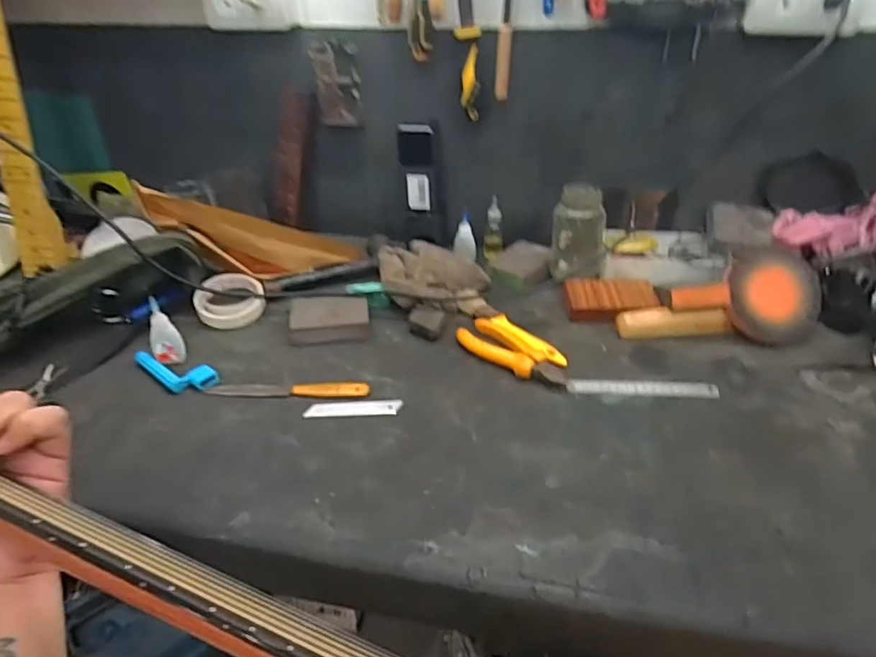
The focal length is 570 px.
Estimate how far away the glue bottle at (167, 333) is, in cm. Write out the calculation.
Edge pixels: (155, 298), (155, 359)
True span across the line of sight ≈ 7.2 cm
Span in pixels = 359 − 298 = 61 px
Distance from the camera = focal length × true span ÷ span in pixels = 570 × 7.2 ÷ 61 = 67.3 cm
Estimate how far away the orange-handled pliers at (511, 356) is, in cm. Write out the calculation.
Edge pixels: (459, 327), (566, 388)
True span across the line of sight ≈ 15.1 cm
Span in pixels = √((566 − 459)² + (388 − 327)²) = 123 px
Distance from the camera = focal length × true span ÷ span in pixels = 570 × 15.1 ÷ 123 = 70.0 cm
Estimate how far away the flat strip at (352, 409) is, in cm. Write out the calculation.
Edge pixels: (305, 410), (401, 407)
True span across the line of sight ≈ 10.5 cm
Span in pixels = √((401 − 305)² + (410 − 407)²) = 96 px
Distance from the camera = focal length × true span ÷ span in pixels = 570 × 10.5 ÷ 96 = 62.3 cm
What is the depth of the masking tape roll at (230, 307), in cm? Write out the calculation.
Edge pixels: (192, 301), (266, 301)
True span across the line of sight ≈ 10.1 cm
Span in pixels = 266 − 192 = 74 px
Distance from the camera = focal length × true span ÷ span in pixels = 570 × 10.1 ÷ 74 = 77.8 cm
